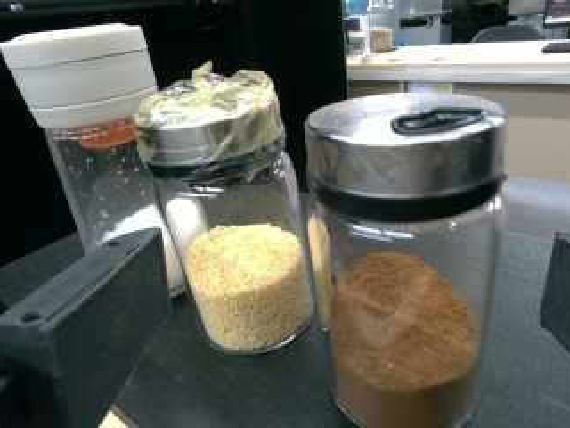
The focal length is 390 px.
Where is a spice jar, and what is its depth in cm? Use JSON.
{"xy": [405, 148], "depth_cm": 8.7}
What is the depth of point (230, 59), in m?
1.477
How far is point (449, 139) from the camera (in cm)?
8.6
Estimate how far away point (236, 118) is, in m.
0.132
